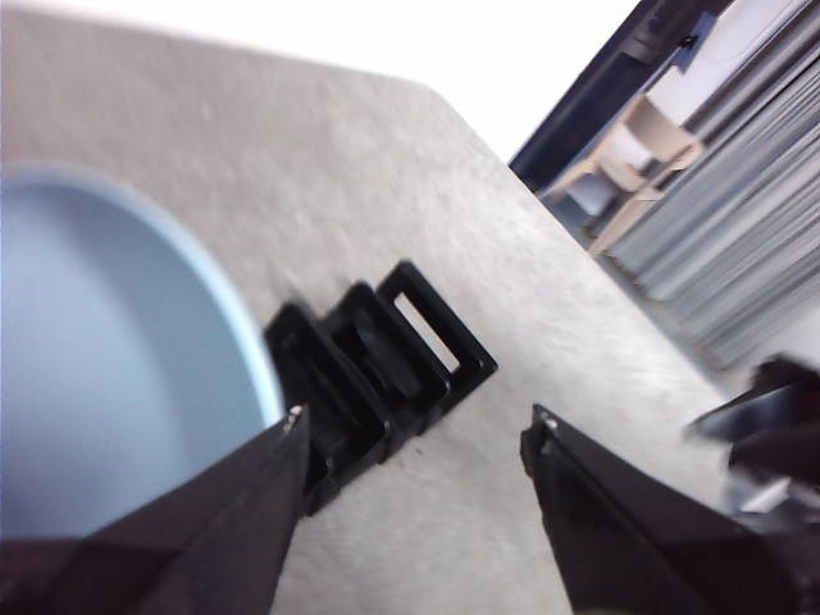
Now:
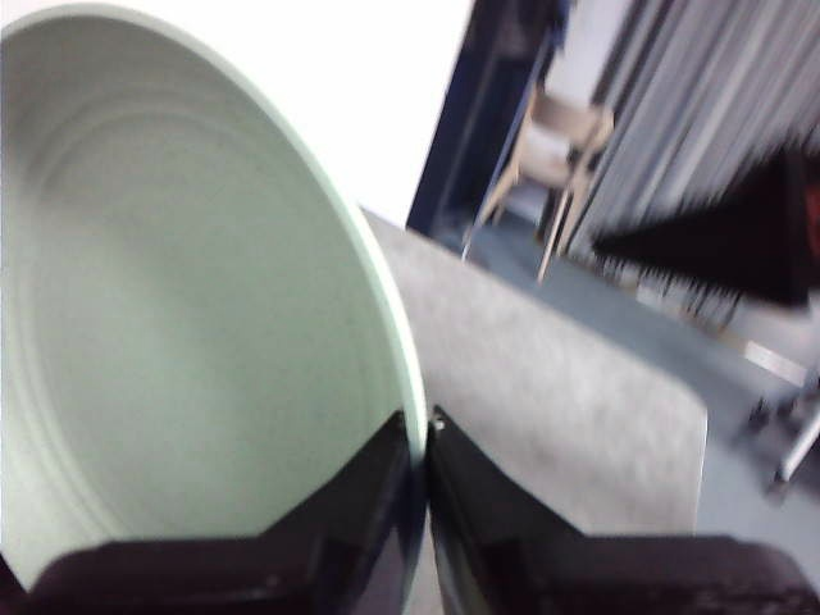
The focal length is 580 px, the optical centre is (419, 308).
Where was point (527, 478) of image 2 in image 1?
[602, 434]
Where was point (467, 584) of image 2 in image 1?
on the gripper
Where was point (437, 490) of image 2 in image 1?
on the gripper
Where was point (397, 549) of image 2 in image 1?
on the gripper
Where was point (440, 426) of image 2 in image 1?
on the gripper
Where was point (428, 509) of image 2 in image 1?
on the gripper
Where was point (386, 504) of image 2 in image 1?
on the gripper
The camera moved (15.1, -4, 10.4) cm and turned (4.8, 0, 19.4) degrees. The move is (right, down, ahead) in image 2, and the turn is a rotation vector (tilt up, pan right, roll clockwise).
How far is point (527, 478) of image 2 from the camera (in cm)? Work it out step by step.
Same point in image 1: (602, 434)
Lens distortion: small
Without the rotation = (602, 434) rotated by (-4.8, 0, -19.4) degrees = (645, 415)
Shift in x = 645 - 527 = 118 px
Pixels from centre = 645 - 419 = 226 px
Depth = (focal length * move right - pixels from centre * move ahead) / shift = (580 * 15.1 - 226 * 10.4) / 118 = (8758 - 2350.4) / 118 = 6407.6 / 118 = 54.3 cm
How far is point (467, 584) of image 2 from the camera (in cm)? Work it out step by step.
Same point in image 1: it moves with the camera, so can't triangulate
Depth by eye ≈ 8.4 cm
